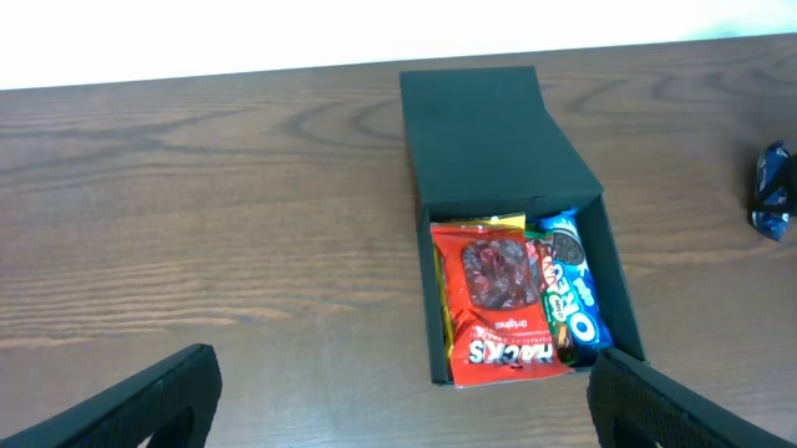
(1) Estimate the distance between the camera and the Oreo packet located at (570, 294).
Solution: 43.3 cm
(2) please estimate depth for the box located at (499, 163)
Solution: 46.9 cm
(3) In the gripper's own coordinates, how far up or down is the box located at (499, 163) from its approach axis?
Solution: 7.2 cm down
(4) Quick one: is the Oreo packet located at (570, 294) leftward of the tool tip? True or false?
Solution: False
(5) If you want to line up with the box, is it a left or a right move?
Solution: Right
